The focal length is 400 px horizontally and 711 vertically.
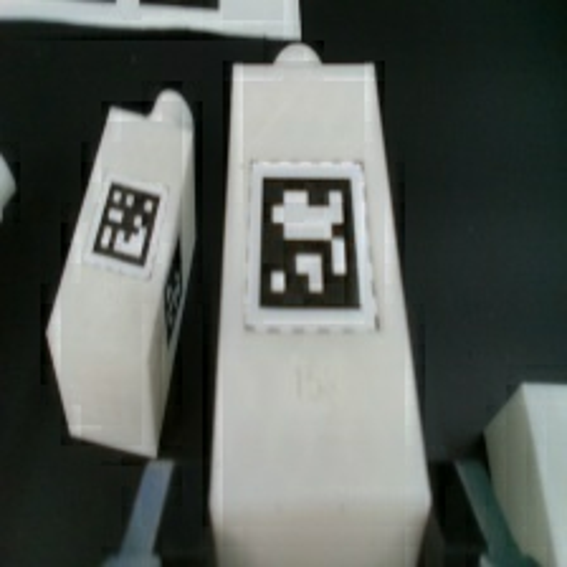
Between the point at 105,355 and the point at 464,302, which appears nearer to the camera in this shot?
the point at 105,355

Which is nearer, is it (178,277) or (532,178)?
(178,277)

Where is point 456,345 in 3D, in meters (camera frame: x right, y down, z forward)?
(0.081, 0.018, 0.191)

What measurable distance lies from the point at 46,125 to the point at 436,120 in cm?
21.5

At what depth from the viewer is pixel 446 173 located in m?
0.224

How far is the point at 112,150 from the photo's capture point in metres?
0.163

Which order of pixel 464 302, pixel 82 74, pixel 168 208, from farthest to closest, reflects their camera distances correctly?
pixel 82 74, pixel 464 302, pixel 168 208

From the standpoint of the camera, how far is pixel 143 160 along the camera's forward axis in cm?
16.3

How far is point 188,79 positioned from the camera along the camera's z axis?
22.7 centimetres

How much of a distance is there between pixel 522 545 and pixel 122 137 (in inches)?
7.14

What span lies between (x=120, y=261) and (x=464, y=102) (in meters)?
0.202

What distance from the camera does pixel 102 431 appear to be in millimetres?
155

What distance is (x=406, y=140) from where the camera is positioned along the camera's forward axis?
229 mm

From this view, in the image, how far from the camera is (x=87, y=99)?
0.707 ft

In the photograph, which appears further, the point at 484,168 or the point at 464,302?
the point at 484,168

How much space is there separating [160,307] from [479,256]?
0.159m

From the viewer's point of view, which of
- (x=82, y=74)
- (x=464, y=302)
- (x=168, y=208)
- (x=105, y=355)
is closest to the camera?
(x=105, y=355)

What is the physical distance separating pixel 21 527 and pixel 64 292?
2.13 inches

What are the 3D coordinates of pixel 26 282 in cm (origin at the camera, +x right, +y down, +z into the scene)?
(-11.7, 0.1, 18.0)

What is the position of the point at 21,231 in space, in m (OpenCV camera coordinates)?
(-0.124, -0.012, 0.187)

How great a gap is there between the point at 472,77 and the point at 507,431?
14.0 cm

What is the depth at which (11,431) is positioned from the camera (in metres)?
0.159

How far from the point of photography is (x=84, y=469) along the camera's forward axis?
15.8cm
